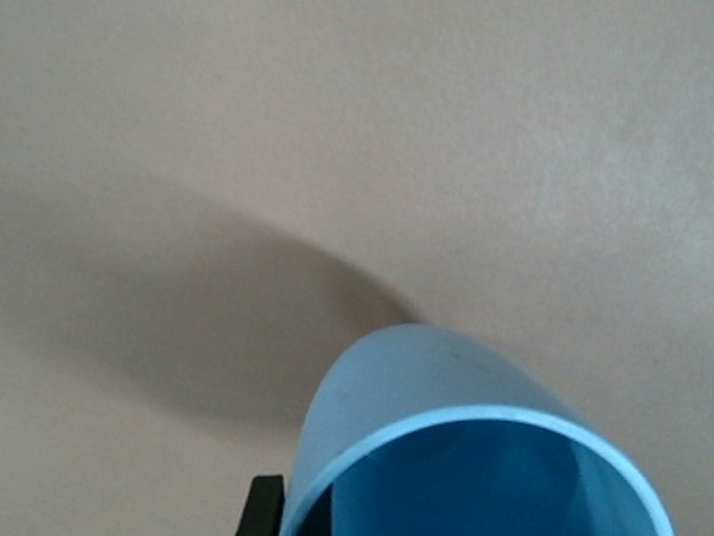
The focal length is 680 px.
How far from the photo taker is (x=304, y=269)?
0.22 metres

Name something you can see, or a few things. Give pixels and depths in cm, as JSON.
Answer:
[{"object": "blue cup", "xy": [466, 491], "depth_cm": 20.6}]

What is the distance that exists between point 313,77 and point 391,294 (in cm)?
7.4

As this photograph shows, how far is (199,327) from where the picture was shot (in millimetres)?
226

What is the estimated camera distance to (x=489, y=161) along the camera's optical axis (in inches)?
8.63

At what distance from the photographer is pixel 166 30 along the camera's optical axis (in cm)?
20.2

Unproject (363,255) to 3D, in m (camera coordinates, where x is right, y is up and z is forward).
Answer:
(0.002, 0.004, 0.224)

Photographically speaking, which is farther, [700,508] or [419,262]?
[700,508]

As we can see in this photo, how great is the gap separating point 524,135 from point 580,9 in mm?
40

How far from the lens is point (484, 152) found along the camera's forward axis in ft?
0.72

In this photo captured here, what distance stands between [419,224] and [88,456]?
14.2 centimetres

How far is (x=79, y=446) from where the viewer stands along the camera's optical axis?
0.766ft

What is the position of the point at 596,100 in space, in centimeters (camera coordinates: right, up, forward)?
(7.5, 5.3, 21.7)

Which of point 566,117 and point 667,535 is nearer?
point 667,535

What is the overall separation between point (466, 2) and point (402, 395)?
129 mm

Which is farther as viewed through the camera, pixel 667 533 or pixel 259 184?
pixel 259 184

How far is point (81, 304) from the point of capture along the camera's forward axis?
8.69 inches

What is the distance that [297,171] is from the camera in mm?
215
